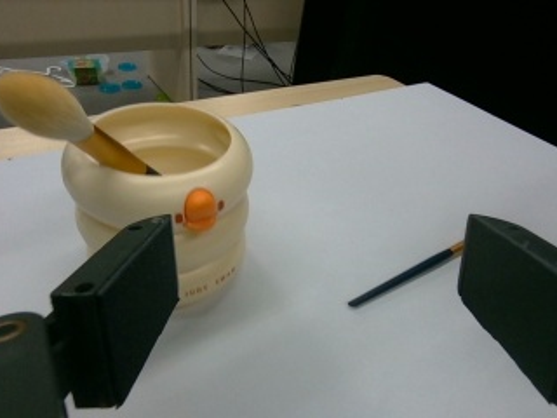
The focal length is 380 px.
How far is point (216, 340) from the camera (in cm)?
22.7
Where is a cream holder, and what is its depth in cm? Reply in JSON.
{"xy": [187, 143], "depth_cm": 26.0}
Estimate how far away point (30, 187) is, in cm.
31.0
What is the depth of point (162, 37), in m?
1.569
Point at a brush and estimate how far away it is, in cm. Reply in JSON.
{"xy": [39, 107], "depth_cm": 13.0}
